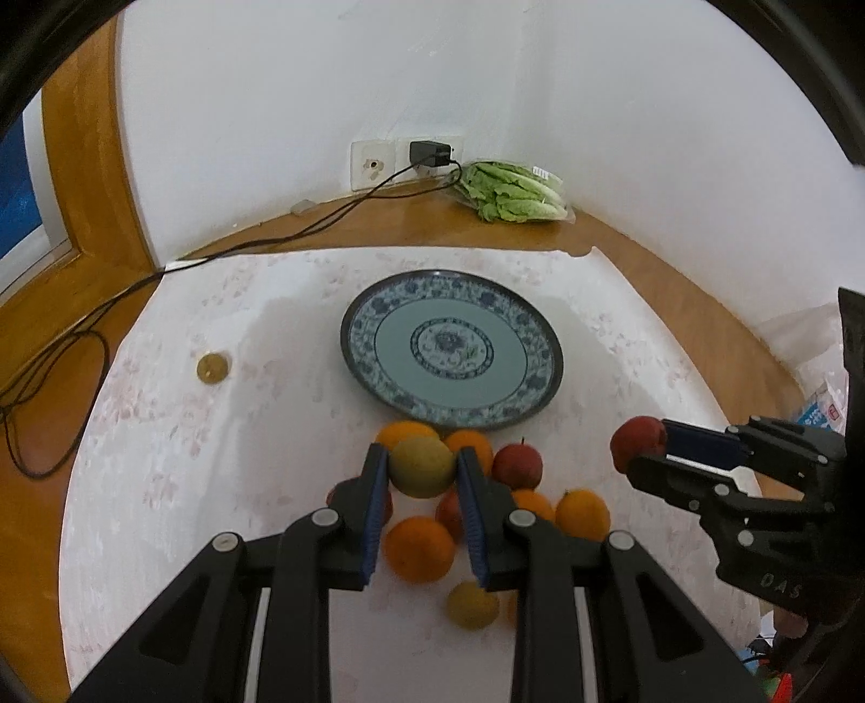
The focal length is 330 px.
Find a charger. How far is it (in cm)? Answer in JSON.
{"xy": [430, 153], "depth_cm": 47.1}
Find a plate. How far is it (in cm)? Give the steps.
Pixel: (379, 303)
Edge pixels: (345, 311), (558, 388)
Size in the image = √((558 − 345)² + (388 − 311)²) = 226 px
Physical size ≈ 17.4 cm
Distance from the camera = focal length × physical size ÷ size in the image = 330 × 17.4 ÷ 226 = 25.4 cm
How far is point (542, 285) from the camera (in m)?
0.35
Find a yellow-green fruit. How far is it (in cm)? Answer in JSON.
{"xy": [422, 466], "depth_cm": 10.9}
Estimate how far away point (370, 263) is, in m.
0.35
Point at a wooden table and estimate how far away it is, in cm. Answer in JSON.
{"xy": [676, 282], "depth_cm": 45.6}
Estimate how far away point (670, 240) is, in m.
0.48
